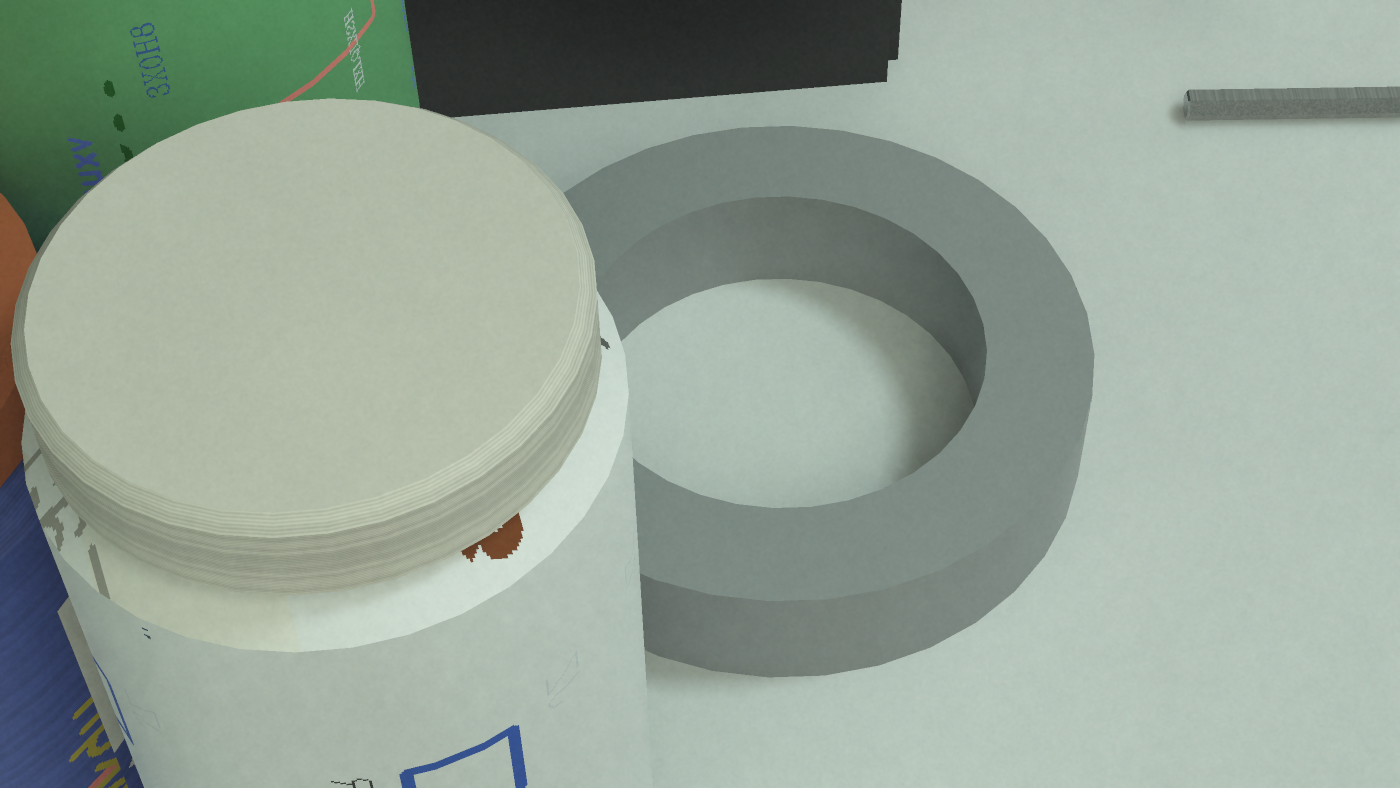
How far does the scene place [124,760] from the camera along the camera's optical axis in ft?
1.176

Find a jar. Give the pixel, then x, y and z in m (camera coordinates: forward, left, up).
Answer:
(340, 459), at (0.260, 0.040, -0.007)

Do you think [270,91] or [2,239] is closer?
[2,239]

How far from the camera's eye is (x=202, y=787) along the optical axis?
30.0 cm

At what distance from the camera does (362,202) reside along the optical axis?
28.4cm

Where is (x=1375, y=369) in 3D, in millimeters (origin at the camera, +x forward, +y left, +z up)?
(462, -133, 5)

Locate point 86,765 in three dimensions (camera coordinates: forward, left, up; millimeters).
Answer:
(349, 91, -55)

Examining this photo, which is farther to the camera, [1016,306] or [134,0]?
[1016,306]

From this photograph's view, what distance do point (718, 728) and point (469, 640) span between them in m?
0.144

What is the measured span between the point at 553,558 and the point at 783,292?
0.208 metres

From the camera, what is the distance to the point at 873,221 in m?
0.460

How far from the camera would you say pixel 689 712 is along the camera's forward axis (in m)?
0.415

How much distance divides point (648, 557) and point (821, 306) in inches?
3.49

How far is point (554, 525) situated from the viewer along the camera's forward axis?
0.907 ft

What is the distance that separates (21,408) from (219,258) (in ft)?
0.152

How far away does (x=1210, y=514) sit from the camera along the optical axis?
441 millimetres

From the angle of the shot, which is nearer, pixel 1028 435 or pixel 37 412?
pixel 37 412

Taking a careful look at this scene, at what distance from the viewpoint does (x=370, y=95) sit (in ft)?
1.188
